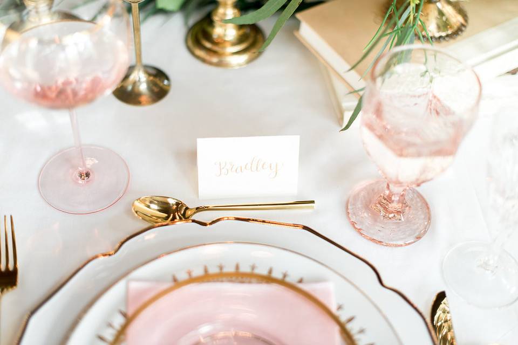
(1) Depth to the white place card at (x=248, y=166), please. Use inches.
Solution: The white place card at (x=248, y=166) is at a depth of 29.0 inches.
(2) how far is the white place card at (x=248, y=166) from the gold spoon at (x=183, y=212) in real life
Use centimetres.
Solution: Straight-line distance, the gold spoon at (x=183, y=212) to the white place card at (x=248, y=166): 6.8 centimetres.
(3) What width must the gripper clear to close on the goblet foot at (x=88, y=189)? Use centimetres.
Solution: Width-wise, the goblet foot at (x=88, y=189) comes in at 8.0 centimetres.
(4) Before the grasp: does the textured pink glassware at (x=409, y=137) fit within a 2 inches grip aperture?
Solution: no
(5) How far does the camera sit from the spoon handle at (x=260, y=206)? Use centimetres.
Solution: From where the picture was taken, the spoon handle at (x=260, y=206) is about 74.3 centimetres away.
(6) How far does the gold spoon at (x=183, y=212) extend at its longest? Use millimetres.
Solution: The object referred to as the gold spoon at (x=183, y=212) is roughly 156 millimetres long.
